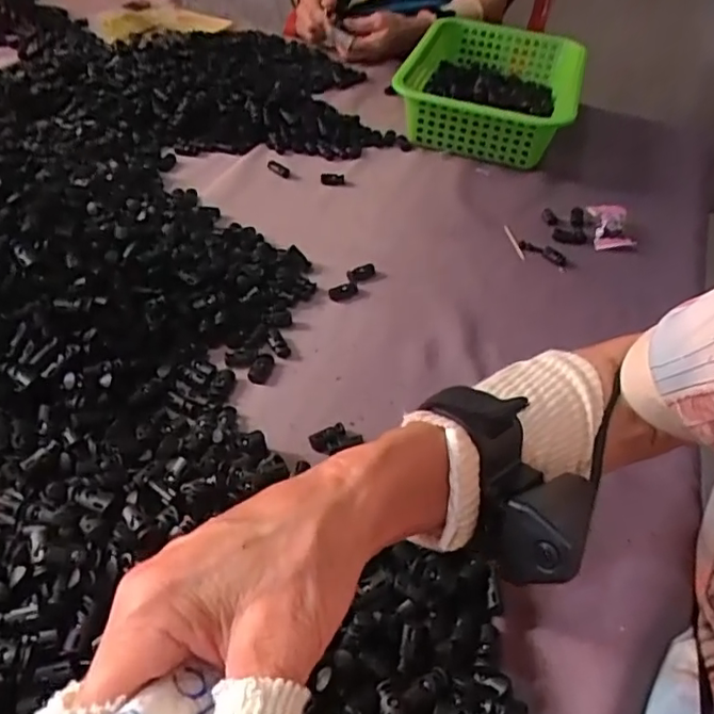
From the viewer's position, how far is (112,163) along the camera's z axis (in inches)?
25.21

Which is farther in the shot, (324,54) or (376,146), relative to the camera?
(324,54)

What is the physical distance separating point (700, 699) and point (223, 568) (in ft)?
0.972

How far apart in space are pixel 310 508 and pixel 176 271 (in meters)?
0.366

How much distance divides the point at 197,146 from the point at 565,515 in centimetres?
65.8

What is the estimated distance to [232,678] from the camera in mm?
171

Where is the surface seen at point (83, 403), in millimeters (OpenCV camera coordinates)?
(-193, 33, 438)

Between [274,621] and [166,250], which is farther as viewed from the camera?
[166,250]

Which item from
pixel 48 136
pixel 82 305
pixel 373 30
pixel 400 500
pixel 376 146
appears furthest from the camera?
pixel 373 30

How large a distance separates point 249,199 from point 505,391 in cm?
46.1

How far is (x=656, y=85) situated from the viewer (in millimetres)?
1491

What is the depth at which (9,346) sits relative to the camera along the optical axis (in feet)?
1.457

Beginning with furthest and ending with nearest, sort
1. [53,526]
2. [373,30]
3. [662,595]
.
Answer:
[373,30]
[662,595]
[53,526]

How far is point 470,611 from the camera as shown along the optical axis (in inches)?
14.40

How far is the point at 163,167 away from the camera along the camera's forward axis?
2.342 ft

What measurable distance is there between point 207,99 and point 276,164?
0.138m

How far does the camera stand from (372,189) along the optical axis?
0.719 m

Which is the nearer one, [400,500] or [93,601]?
[400,500]

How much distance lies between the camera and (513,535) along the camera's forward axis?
0.249 meters

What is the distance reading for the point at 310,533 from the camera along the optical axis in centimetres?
19.4

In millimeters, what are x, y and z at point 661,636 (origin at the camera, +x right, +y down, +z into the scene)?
(184, 169, 374)

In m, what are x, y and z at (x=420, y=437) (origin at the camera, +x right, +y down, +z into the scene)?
(0.026, 0.033, 0.253)

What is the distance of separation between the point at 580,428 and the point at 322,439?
0.647 ft
